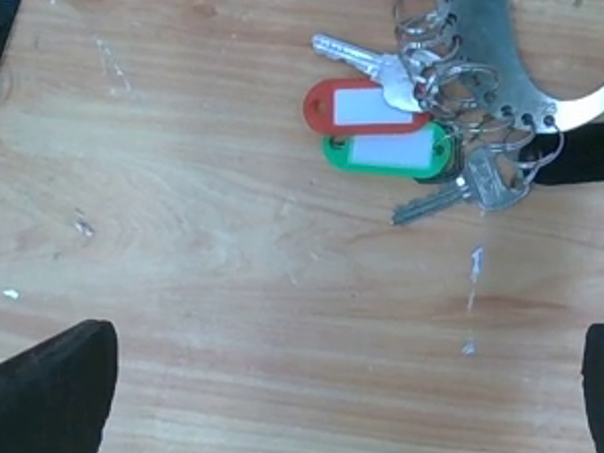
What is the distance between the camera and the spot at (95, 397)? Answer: 14.3 cm
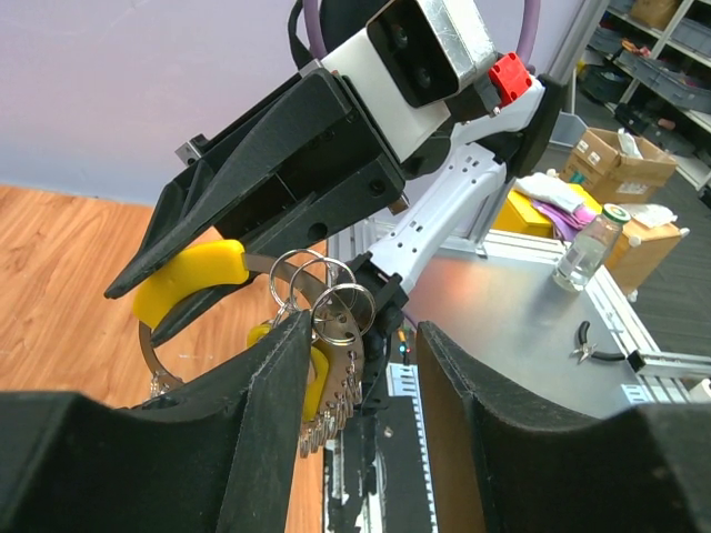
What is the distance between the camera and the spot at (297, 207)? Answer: 19.0 cm
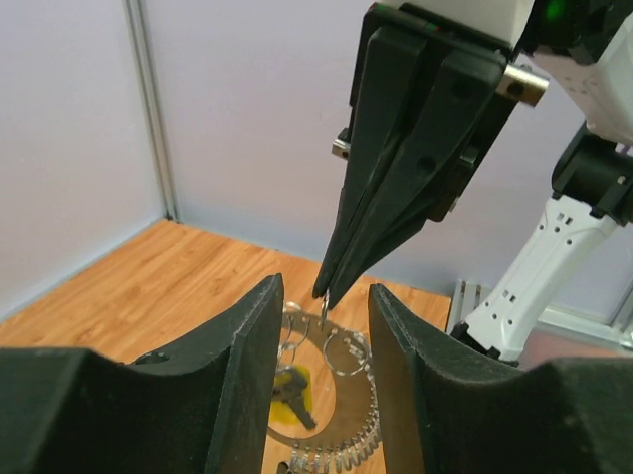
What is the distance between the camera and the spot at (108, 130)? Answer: 81.6 cm
